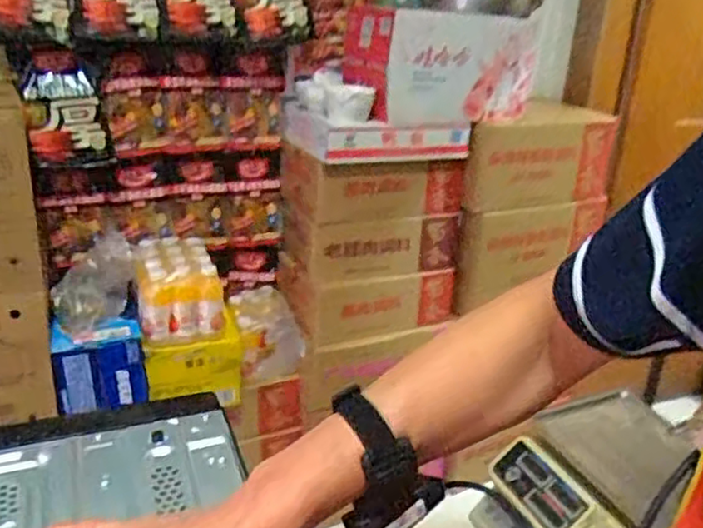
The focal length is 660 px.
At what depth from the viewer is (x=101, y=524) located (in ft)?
1.40

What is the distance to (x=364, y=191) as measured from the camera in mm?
1493

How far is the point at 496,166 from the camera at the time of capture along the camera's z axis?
153.7 cm

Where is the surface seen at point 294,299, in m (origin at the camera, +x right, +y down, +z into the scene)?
(-0.132, 0.083, 1.556)

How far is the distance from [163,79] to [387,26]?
51.7 centimetres

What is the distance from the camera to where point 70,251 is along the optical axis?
1.51m

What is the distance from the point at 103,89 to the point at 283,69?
0.39m

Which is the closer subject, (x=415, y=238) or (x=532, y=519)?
(x=532, y=519)

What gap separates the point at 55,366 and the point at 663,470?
3.732 ft

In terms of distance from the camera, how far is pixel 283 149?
5.288 ft

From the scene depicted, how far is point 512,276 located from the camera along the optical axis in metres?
1.68

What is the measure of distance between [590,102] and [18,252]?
1443 millimetres

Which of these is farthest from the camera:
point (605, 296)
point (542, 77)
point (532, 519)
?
point (542, 77)

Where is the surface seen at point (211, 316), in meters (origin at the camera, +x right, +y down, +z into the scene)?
(-0.295, 0.110, 1.410)

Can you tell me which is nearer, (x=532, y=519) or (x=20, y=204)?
(x=532, y=519)

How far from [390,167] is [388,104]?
5.83 inches

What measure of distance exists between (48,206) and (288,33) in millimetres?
643

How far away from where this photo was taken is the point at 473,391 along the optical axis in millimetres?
426

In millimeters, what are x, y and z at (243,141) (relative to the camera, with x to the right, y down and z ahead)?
(-255, -290, 1570)

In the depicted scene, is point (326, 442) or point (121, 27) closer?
point (326, 442)

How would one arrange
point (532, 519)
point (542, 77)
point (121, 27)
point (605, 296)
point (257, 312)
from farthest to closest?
point (542, 77), point (257, 312), point (121, 27), point (532, 519), point (605, 296)

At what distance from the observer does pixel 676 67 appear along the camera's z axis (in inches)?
74.48

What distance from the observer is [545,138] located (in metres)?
1.72
